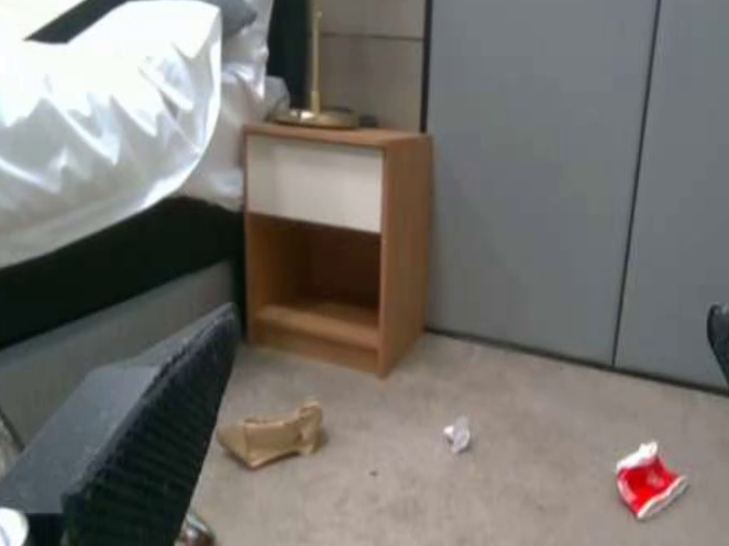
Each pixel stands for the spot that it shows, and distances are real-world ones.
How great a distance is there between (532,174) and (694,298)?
45.2 cm

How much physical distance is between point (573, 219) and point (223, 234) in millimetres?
835

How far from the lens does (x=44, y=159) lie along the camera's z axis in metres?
0.821

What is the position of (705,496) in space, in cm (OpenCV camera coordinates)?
(60.9, 29.9, 86.6)

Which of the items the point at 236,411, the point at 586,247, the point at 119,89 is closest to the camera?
the point at 119,89

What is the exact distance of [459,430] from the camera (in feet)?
3.416

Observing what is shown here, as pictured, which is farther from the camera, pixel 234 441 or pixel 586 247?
pixel 586 247

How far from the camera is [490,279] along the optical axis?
138.5 centimetres

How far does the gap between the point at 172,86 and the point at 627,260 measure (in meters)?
1.034

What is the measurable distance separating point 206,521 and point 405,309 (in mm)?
642

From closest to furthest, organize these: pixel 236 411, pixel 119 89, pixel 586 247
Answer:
pixel 119 89
pixel 236 411
pixel 586 247

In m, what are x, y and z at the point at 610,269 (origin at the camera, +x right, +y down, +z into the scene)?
(0.613, -0.007, 1.260)

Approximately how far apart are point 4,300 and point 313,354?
63.0 cm

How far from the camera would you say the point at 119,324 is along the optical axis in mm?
1003

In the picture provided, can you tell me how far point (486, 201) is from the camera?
135.2 centimetres

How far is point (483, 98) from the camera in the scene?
131.1cm

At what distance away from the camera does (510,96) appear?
50.55 inches

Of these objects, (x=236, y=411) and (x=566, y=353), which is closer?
(x=236, y=411)

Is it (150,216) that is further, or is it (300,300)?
(300,300)

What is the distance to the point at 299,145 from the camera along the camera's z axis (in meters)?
1.192

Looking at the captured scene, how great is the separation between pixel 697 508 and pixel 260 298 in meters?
1.006

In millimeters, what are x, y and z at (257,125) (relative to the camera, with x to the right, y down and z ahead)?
(-231, -243, 1226)

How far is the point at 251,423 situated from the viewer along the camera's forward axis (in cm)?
94.3
